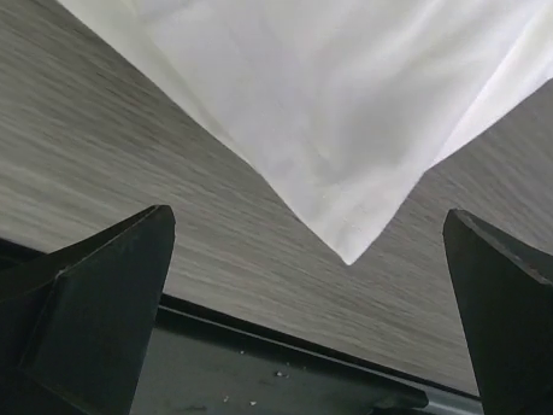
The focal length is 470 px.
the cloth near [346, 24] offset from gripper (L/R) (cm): 1.3 to the right
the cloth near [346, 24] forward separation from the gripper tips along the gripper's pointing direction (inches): 2.0
